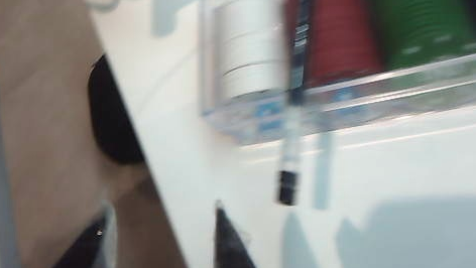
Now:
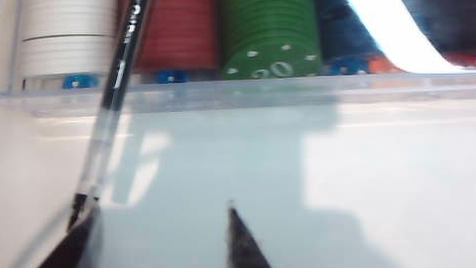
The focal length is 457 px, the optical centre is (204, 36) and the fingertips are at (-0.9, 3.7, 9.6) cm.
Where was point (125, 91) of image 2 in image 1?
[305, 91]
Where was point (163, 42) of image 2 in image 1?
[329, 55]
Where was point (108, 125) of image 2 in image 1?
[297, 118]
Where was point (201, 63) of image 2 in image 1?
[365, 67]
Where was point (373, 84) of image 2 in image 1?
out of view
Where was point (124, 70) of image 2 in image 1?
[303, 73]
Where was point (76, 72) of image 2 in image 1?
[262, 89]
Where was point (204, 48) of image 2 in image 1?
[365, 55]
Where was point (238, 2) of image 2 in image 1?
[391, 10]
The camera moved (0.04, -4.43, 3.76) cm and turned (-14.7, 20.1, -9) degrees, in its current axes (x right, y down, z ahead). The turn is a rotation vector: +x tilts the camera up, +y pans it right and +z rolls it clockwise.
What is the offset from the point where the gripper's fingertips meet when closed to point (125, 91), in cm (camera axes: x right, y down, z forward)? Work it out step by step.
Match in image 1: (305, 91)
Lens distortion: small
With the camera's turn undone = (305, 91) rotated by (14.7, -20.1, 9) degrees = (142, -25)
Shift in y = -25 - 91 = -116 px
Pixels from centre = -25 - 36 = -61 px
Depth = (focal length × move down - pixels from centre × move ahead) / shift = (457 × (-4.43) - (-61) × 3.76) / (-116) = (-2024.51 - (-229.36)) / (-116) = -1795.15 / (-116) = 15.5 cm
Right of the camera = (x - centre x) × depth / focal length = (125 - 204) × 15.5 / 457 = -2.7 cm
Down from the camera = (y - centre y) × depth / focal length = (91 - 36) × 15.5 / 457 = 1.9 cm
From the fingertips = (right, down, depth) - fingertips = (-2.7, 1.9, 15.5) - (-0.9, 3.7, 9.6) = (-1.8, -1.8, 5.9) cm
Between the fingers? no
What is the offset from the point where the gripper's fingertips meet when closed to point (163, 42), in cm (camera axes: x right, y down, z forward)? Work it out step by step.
Match in image 1: (329, 55)
Lens distortion: small
With the camera's turn undone = (329, 55) rotated by (14.7, -20.1, 9) degrees = (171, -57)
Shift in y = -57 - 42 = -99 px
Pixels from centre = -57 - 36 = -93 px
Depth = (focal length × move down - pixels from centre × move ahead) / shift = (457 × (-4.43) - (-93) × 3.76) / (-99) = (-2024.51 - (-349.68)) / (-99) = -1674.83 / (-99) = 16.9 cm
Right of the camera = (x - centre x) × depth / focal length = (163 - 204) × 16.9 / 457 = -1.5 cm
Down from the camera = (y - centre y) × depth / focal length = (42 - 36) × 16.9 / 457 = 0.2 cm
From the fingertips = (right, down, depth) - fingertips = (-1.5, 0.2, 16.9) - (-0.9, 3.7, 9.6) = (-0.6, -3.5, 7.3) cm
Between the fingers? no
